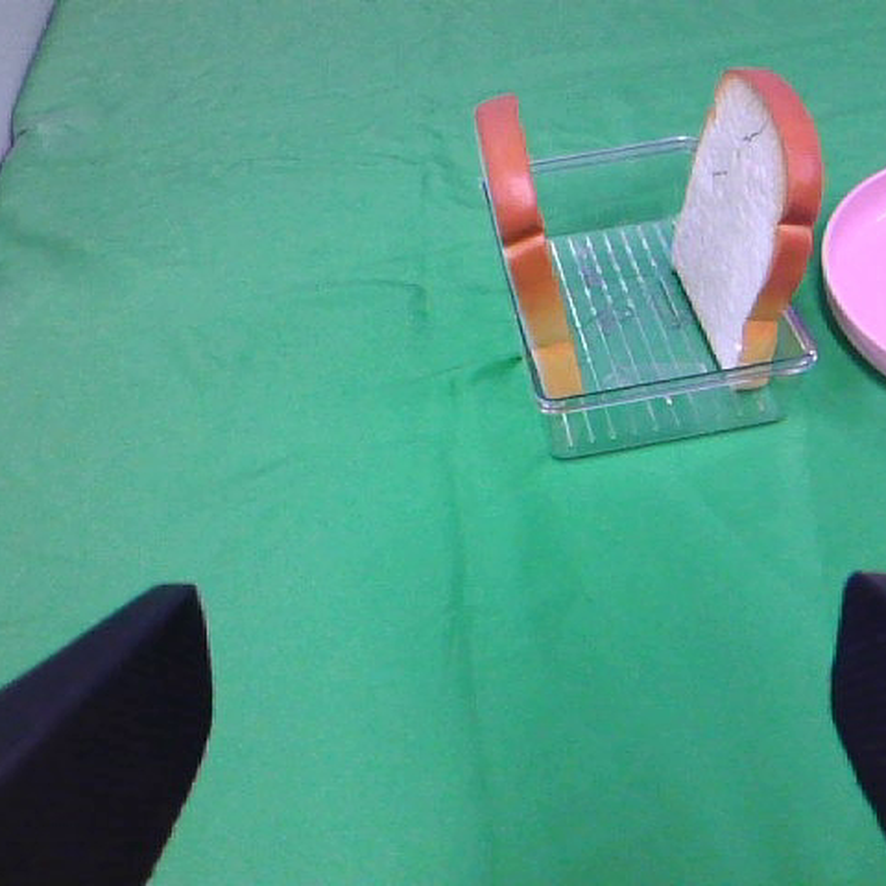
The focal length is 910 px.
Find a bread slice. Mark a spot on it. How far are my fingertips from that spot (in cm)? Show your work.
Where the fingertips would meet: pixel (518, 642), depth ≈ 12.1 cm
Bread slice: pixel (754, 189), depth ≈ 41.9 cm
Forward = object depth − fingertip depth = 41.9 − 12.1 = 29.8 cm
Right of the fingertips ≈ 10.8 cm
Down from the fingertips ≈ -13.0 cm
Distance = √(forward² + right² + down²) = √(29.8² + 10.8² + (-13.0)²) = 34.3 cm
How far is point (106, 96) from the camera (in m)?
0.72
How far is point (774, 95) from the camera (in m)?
0.40
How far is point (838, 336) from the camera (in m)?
0.49
